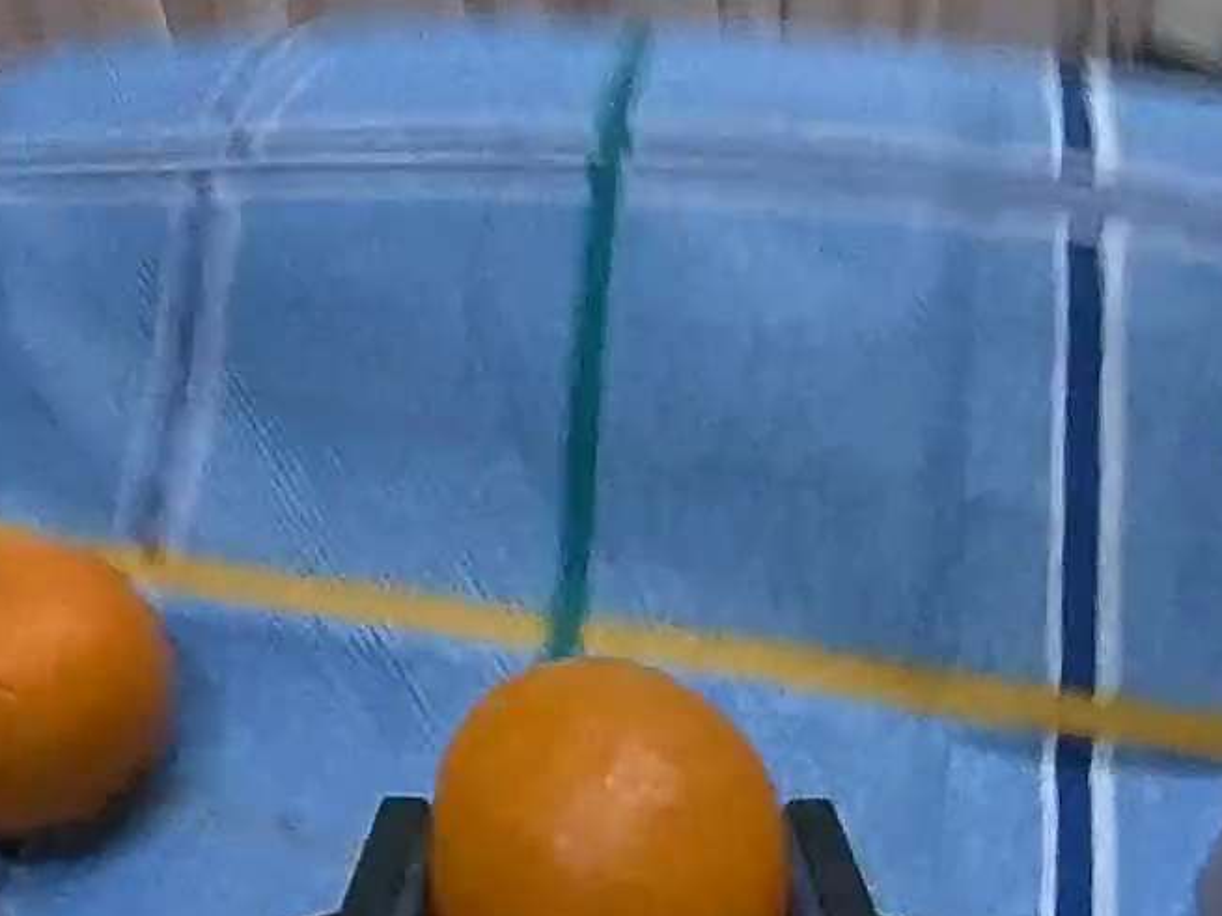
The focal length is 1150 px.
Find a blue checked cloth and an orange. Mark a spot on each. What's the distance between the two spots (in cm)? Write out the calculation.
Blue checked cloth: at (1013, 368), depth ≈ 16.5 cm
Orange: at (609, 855), depth ≈ 9.7 cm
Offset across the image ≈ 8.2 cm
Depth offset = 16.5 − 9.7 = 6.8 cm
Distance = √(offset across the image² + depth offset²) = √(8.2² + 6.8²) = 10.7 cm
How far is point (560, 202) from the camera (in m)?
0.19
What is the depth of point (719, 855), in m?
0.10
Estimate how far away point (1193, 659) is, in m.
0.15
